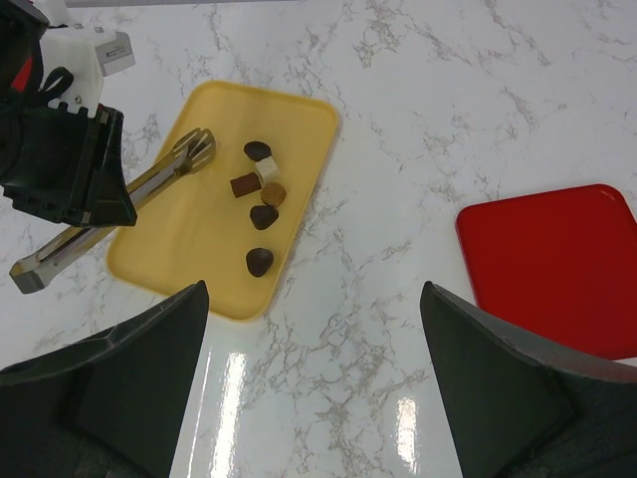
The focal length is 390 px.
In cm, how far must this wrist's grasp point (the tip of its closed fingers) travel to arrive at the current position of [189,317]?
4.5

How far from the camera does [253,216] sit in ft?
1.535

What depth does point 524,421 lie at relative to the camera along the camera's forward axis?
0.248 feet

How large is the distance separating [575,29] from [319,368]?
0.566m

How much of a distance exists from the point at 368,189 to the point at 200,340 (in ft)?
1.199

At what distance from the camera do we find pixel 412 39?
1.817ft

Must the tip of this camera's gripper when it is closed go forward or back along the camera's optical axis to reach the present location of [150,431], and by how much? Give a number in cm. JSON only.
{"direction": "back", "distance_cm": 4.9}

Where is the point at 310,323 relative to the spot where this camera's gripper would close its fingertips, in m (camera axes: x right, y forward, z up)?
(-0.006, 0.283, -0.071)

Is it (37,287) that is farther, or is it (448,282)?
(448,282)

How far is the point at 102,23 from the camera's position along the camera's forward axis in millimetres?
646

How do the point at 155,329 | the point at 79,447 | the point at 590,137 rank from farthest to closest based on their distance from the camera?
1. the point at 590,137
2. the point at 155,329
3. the point at 79,447

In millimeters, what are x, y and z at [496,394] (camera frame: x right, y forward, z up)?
(41, 87, -35)

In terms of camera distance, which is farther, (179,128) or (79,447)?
(179,128)

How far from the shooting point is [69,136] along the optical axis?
28.4 centimetres

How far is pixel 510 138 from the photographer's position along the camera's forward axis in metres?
0.480

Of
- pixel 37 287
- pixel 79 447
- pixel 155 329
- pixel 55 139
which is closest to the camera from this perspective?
pixel 79 447

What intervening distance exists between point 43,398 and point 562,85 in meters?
0.612

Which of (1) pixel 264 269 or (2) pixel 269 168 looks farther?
(2) pixel 269 168

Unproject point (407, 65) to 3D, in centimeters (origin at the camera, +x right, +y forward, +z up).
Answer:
(12.6, 53.8, 24.4)

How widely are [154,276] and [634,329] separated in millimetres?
524

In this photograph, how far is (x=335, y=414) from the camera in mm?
396

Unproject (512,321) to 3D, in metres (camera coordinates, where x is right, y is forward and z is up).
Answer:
(0.202, 0.399, -0.084)

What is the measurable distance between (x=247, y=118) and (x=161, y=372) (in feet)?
1.571

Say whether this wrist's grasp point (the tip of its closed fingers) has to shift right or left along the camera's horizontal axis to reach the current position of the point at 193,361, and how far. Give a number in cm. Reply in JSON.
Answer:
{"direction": "left", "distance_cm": 4.1}

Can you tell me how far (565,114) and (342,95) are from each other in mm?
285

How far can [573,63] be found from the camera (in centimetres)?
50.9

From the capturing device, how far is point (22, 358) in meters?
0.459
